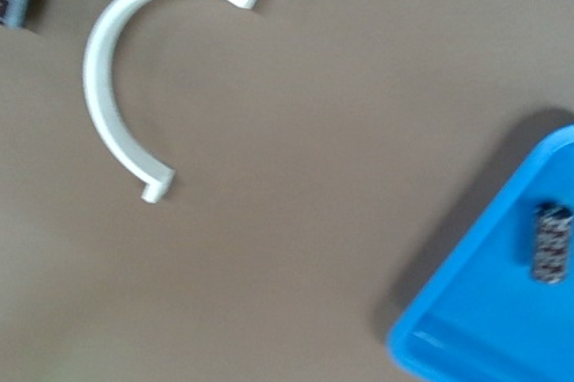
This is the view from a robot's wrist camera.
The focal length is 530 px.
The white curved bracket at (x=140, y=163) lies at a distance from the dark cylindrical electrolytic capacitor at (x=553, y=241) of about 338 millimeters.
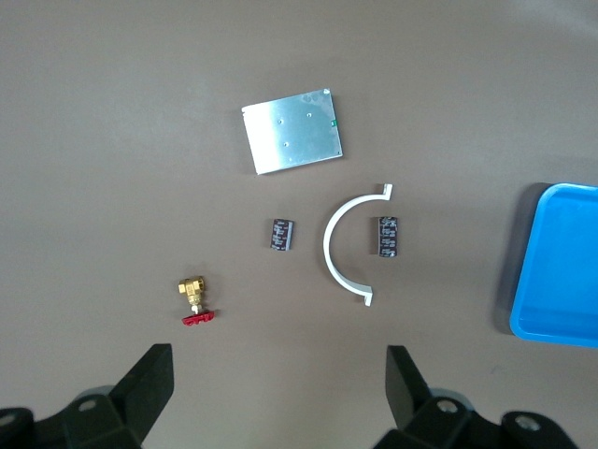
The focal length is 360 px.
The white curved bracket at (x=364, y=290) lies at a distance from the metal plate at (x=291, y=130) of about 277 millimeters.
